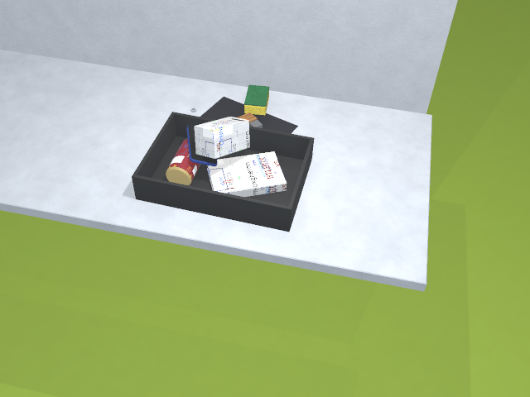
### Let me know the length of the box at (222, 136).
Options: 0.33 metres | 0.21 metres | 0.14 metres
0.14 metres

### is the sponge at (257, 99) thinner than 0.03 metres across
Options: No | Yes
No

### If I drew a straight line from the box at (222, 136) to the can at (182, 166), how long would it be?
Options: 0.55 metres | 0.12 metres | 0.33 metres | 0.20 metres
0.12 metres

### Please work out how wide the box at (222, 136) is.
Options: 0.04 metres | 0.08 metres | 0.02 metres | 0.16 metres
0.08 metres

### Work out whether the sponge at (257, 99) or the can is the more distant one.
Options: the can | the sponge
the sponge

### Work out how far the box at (222, 136) is from the camera's viewpoint.
Options: 0.91 metres | 0.60 metres | 2.05 metres | 1.36 metres
1.36 metres

